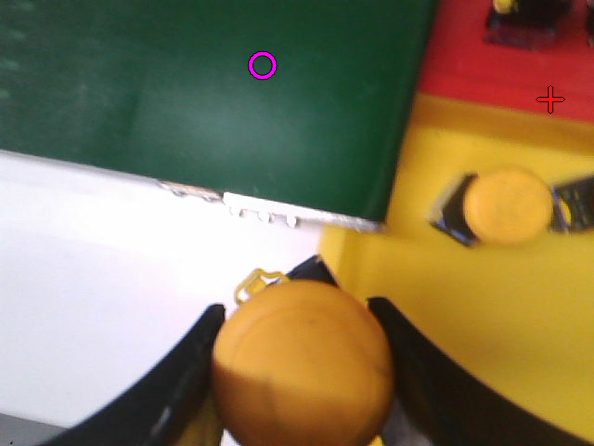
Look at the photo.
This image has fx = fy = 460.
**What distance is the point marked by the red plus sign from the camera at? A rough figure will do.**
25 cm

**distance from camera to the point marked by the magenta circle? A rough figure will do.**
22 cm

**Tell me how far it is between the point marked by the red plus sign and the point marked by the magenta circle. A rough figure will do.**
16 cm

